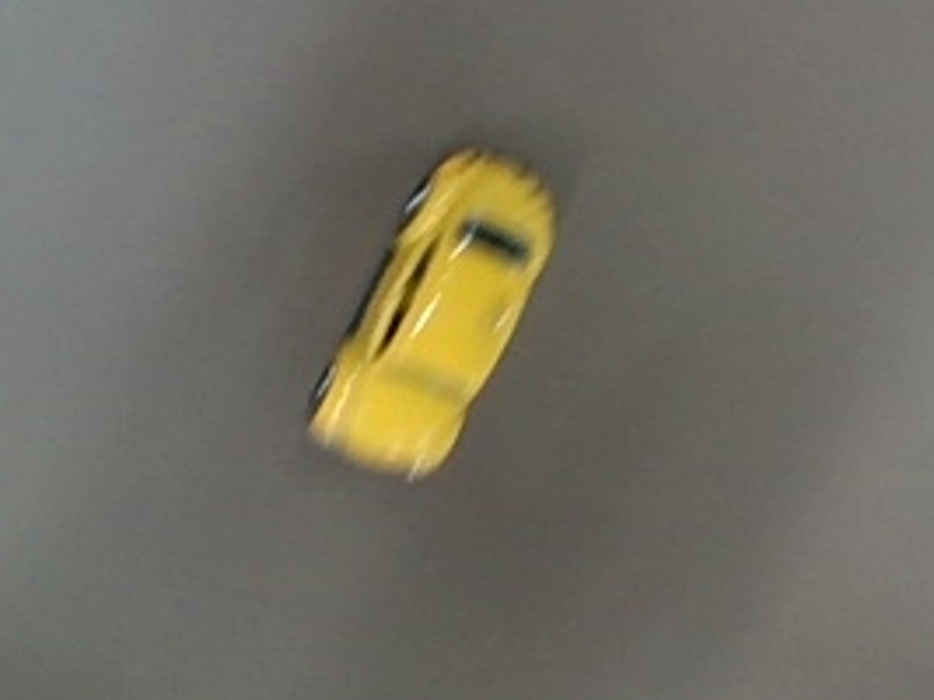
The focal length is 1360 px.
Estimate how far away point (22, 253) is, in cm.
41.7
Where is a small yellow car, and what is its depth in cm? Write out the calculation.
Pixel: (446, 302)
Edges: (363, 462), (513, 161)
Size in pixels = √((513 - 363)² + (462 - 161)²) = 336 px
Physical size ≈ 10.8 cm
Depth = focal length × physical size / size in pixels = 1360 × 10.8 / 336 = 43.7 cm
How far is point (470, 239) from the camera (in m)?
0.42
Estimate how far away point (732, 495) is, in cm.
52.1
